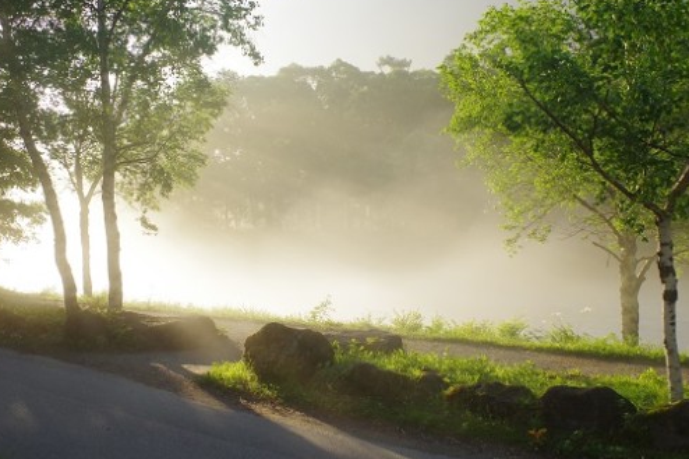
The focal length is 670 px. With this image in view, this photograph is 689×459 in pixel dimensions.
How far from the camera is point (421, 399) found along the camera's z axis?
11.7 metres

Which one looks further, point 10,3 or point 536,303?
point 536,303

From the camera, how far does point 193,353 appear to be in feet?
54.7

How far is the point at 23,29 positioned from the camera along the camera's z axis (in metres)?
14.2

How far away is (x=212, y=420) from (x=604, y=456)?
5914 mm

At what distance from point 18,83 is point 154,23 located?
5.77 meters

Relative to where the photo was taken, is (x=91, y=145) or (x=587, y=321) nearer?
(x=91, y=145)

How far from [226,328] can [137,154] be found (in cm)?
776

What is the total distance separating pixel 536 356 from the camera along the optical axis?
18.0 m

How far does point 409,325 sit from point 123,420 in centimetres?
1449

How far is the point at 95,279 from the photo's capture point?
6395 centimetres

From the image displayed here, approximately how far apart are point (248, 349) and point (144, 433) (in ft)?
12.4

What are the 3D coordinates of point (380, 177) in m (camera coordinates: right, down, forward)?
(4.07, -5.98, 77.62)

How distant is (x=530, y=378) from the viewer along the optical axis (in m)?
13.5

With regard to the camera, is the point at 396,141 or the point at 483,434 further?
the point at 396,141

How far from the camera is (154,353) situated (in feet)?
53.8

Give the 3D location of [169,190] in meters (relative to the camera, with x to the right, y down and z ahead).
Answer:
(-6.17, -1.38, 23.53)

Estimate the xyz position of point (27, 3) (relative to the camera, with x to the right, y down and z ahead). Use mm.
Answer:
(-5987, -4260, 12393)

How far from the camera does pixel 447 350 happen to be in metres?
17.7

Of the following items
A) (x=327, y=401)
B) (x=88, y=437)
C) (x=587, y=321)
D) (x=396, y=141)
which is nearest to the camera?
(x=88, y=437)

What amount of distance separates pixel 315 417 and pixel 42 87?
11.8 meters

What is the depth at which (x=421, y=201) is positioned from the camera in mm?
77243

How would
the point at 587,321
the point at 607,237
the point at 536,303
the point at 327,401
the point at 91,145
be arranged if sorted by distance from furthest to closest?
the point at 536,303, the point at 587,321, the point at 607,237, the point at 91,145, the point at 327,401
